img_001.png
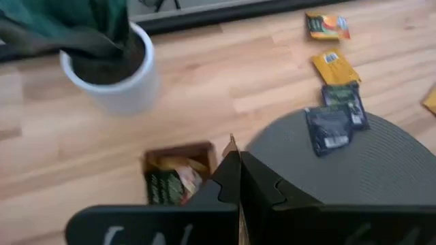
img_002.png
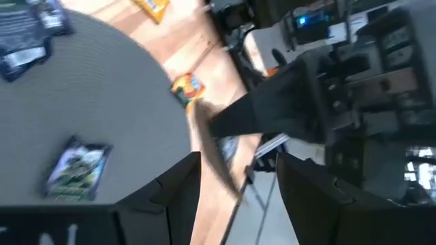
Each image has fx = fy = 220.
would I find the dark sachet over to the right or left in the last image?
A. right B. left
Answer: B.
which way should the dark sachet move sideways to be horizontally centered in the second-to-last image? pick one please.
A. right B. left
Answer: B.
